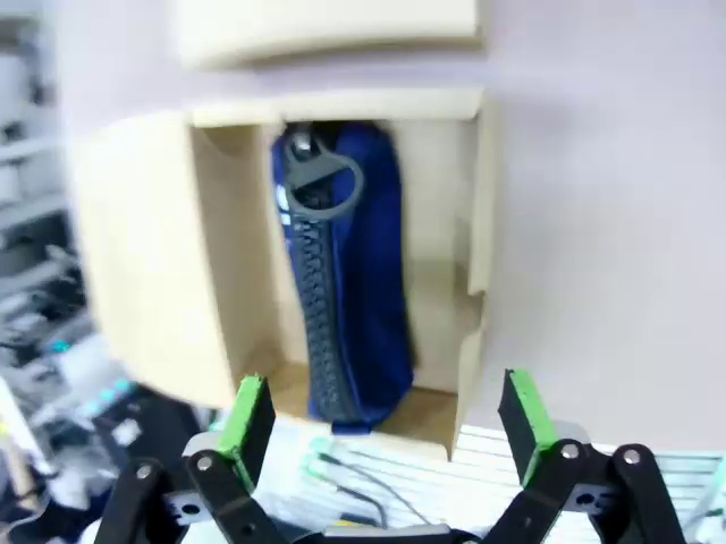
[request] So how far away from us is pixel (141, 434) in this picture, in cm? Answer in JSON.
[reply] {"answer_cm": 159.9}
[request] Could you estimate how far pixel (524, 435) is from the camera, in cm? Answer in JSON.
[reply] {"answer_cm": 10.8}
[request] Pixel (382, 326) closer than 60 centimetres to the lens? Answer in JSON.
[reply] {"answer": true}
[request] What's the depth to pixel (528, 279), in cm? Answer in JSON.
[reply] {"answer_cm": 28.8}
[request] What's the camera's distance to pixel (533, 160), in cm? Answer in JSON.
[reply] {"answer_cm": 25.5}
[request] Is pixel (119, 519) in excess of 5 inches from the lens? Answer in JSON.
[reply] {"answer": false}
